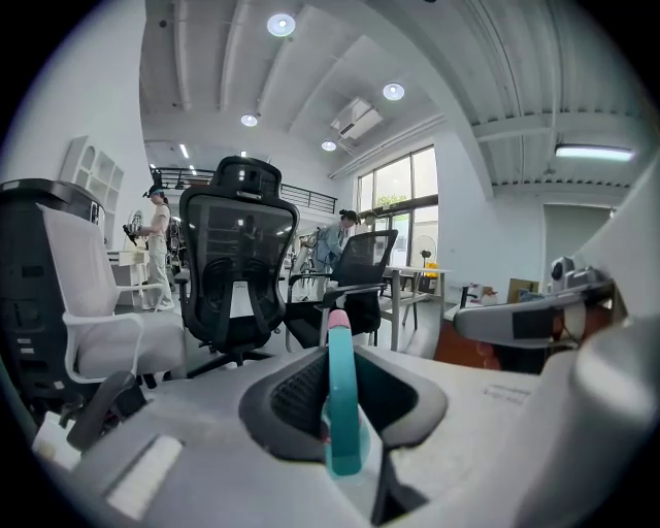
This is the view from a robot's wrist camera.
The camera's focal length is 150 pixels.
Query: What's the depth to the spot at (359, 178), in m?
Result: 5.357 meters
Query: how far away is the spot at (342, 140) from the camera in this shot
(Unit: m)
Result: 4.327 meters
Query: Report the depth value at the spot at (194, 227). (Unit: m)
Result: 0.455 meters
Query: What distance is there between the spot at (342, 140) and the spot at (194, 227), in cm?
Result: 566.5 centimeters
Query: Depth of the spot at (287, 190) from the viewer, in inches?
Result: 197.0 inches
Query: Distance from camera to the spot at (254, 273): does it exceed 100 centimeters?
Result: No
